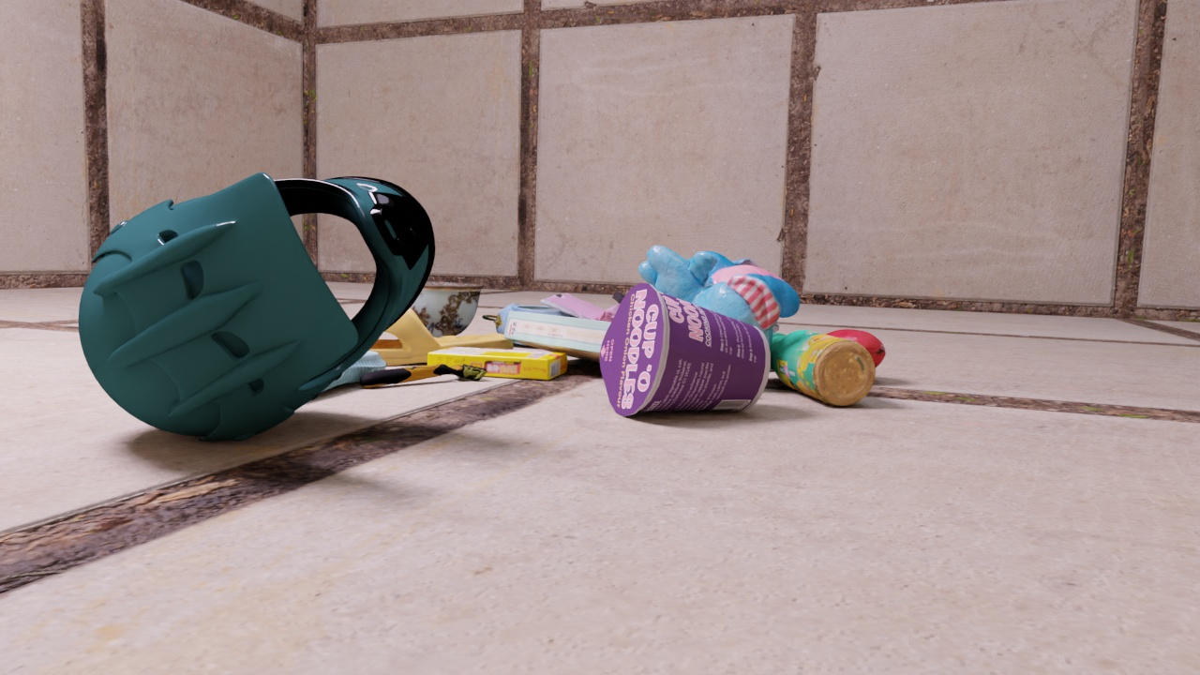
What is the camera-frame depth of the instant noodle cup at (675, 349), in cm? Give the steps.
Edges: (599, 351), (769, 351)
Actual size parallel to the image plane: about 15.9 cm
Size in the image = 769 - 599 = 170 px
Focal length: about 860 px
Distance from the camera = focal length * actual size / size in the image = 860 * 15.9 / 170 = 80.4 cm
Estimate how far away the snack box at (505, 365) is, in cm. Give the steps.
Edges: (427, 357), (566, 366)
Actual size parallel to the image plane: about 16.7 cm
Size in the image = sqrt((566 - 427)^2 + (366 - 357)^2) = 139 px
Distance from the camera = focal length * actual size / size in the image = 860 * 16.7 / 139 = 103.3 cm
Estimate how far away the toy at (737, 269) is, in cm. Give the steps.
Edges: (696, 254), (798, 296)
Actual size parallel to the image plane: about 15.8 cm
Size in the image = sqrt((798 - 696)^2 + (296 - 254)^2) = 110 px
Distance from the camera = focal length * actual size / size in the image = 860 * 15.8 / 110 = 123.5 cm
